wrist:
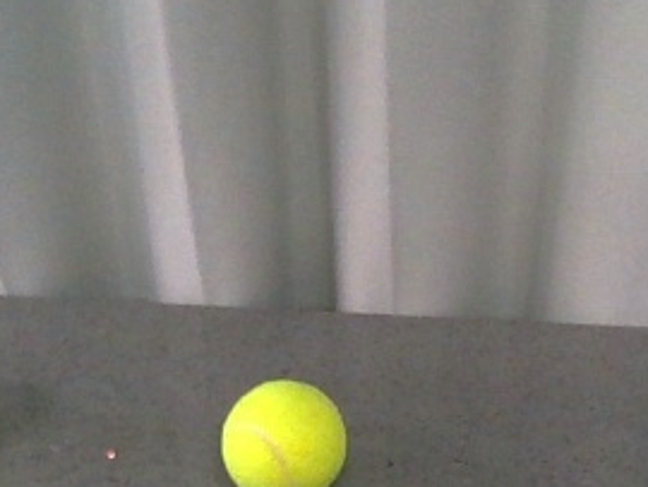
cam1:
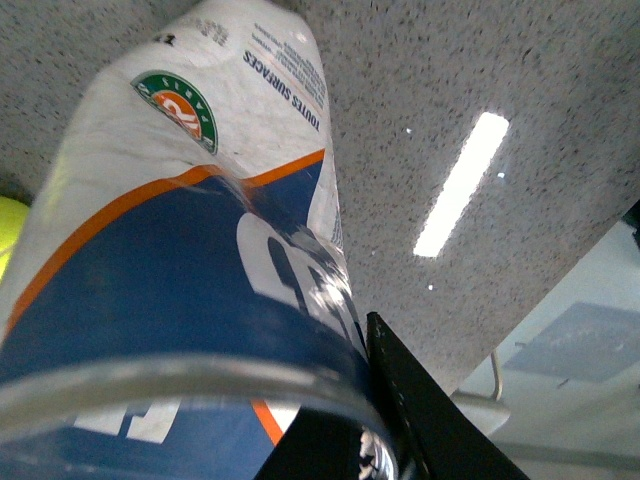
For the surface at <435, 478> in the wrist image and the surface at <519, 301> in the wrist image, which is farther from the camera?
The more distant is the surface at <519, 301> in the wrist image.
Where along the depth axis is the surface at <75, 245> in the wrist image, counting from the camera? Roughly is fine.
The depth is 75 centimeters.
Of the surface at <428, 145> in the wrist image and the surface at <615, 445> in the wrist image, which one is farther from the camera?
The surface at <428, 145> in the wrist image lies farther out.
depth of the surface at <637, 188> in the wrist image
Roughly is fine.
65 centimeters, roughly.
